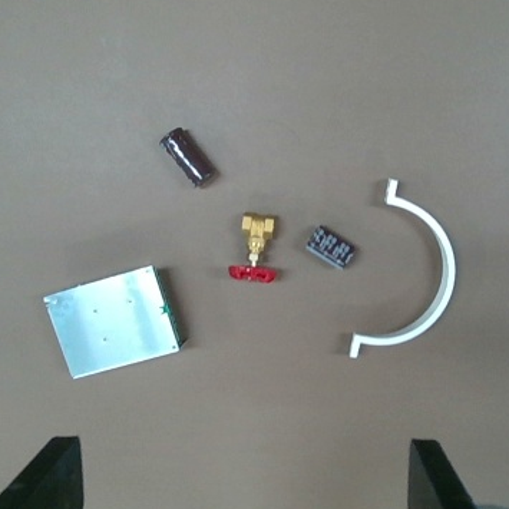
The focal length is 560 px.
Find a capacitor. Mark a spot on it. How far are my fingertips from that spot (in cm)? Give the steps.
Where the fingertips would meet: at (244, 469), depth ≈ 16.4 cm
Capacitor: at (189, 157), depth ≈ 59.0 cm
Ahead = object depth - fingertip depth = 59.0 - 16.4 = 42.6 cm
Right of the fingertips ≈ -8.5 cm
Down from the fingertips ≈ -17.1 cm
Distance = √(ahead² + right² + down²) = √(42.6² + (-8.5)² + (-17.1)²) = 46.7 cm
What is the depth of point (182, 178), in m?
0.62
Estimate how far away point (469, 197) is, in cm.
60.2
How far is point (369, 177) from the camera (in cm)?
60.5
